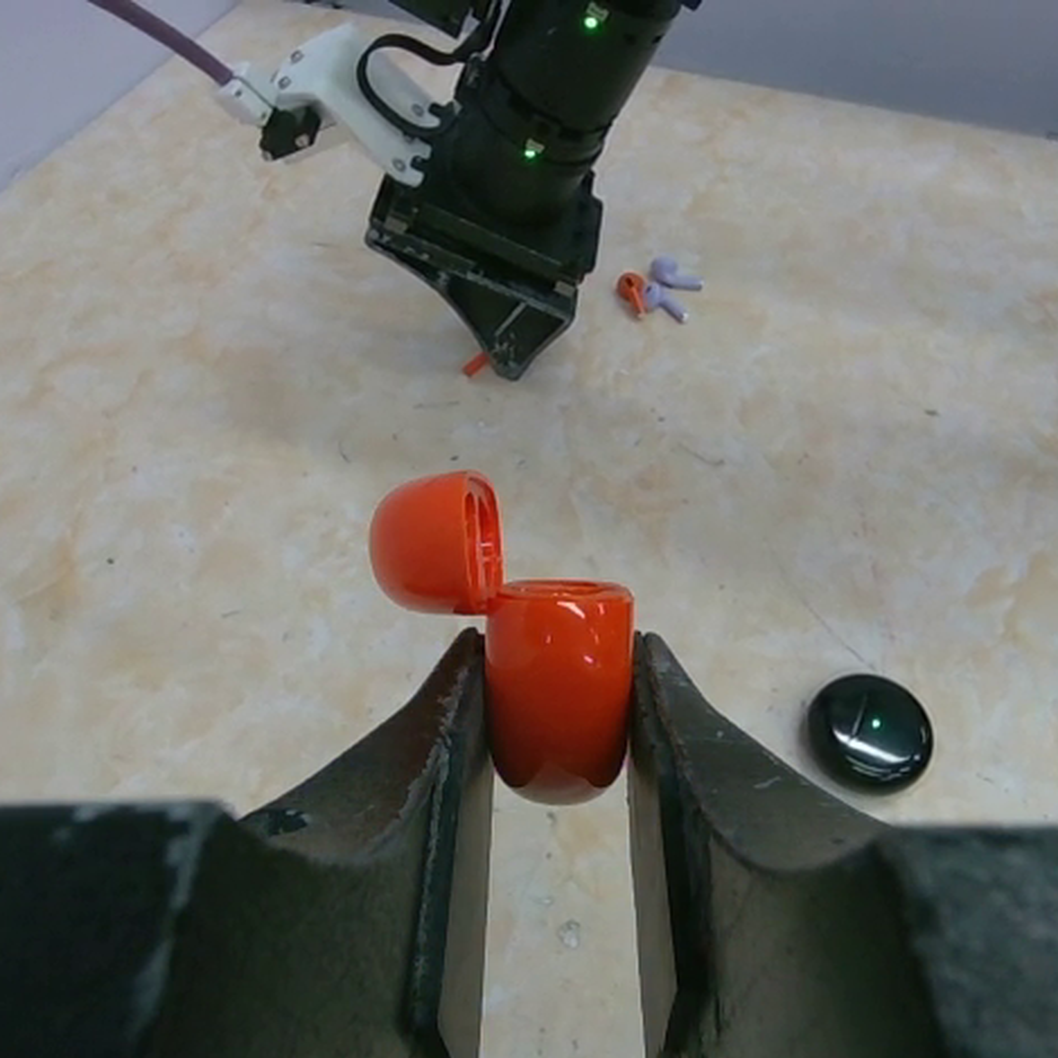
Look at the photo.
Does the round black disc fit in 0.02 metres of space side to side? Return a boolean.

false

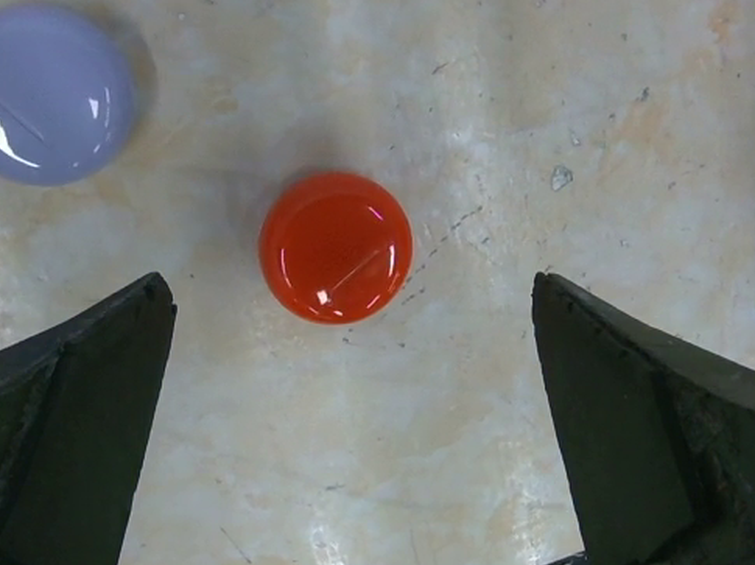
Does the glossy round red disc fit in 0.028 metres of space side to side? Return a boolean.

false

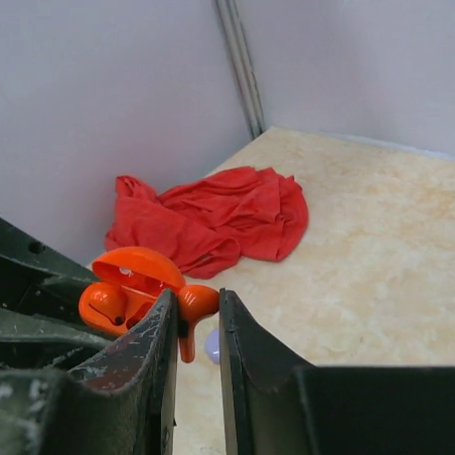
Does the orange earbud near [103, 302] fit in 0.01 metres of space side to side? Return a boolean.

false

